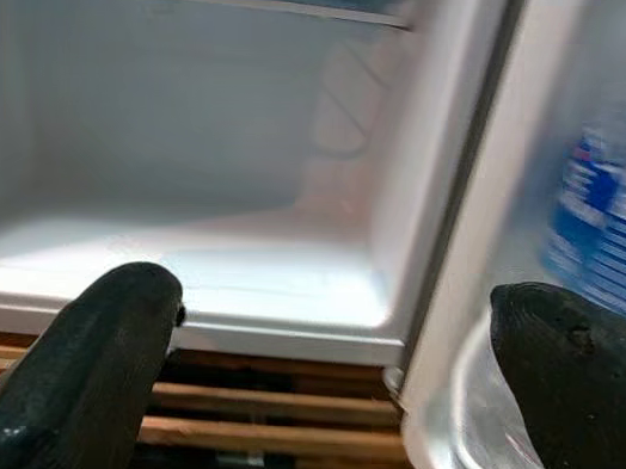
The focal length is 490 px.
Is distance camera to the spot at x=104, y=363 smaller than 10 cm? Yes.
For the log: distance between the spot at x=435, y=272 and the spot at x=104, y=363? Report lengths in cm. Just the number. 25.1
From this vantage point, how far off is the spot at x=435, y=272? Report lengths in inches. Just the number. 11.5
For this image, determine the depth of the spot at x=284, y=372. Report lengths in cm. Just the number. 33.1
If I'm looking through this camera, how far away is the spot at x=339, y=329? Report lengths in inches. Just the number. 12.9
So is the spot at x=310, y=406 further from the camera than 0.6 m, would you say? No.
